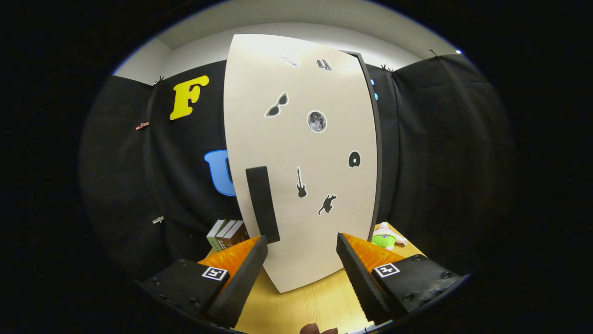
The depth at the point at <215, 107> is 25 in.
Measured from the camera, the point at <232, 261> is 3 in away.
The camera sees the point at <233, 228> at a depth of 21 in.
In the real scene, the point at <232, 261> and the point at <411, 107> are separated by 49 in, point to point.
Out of the point at <182, 227> and the point at <411, 107>, closest to the camera is the point at <182, 227>.
The camera is separated from the point at <188, 208> by 26 in.
Measured in 3D, the distance from the point at <233, 228> to the point at <182, 227> is 19 in.
In this image, the depth of the point at <193, 184> is roughly 26 in.
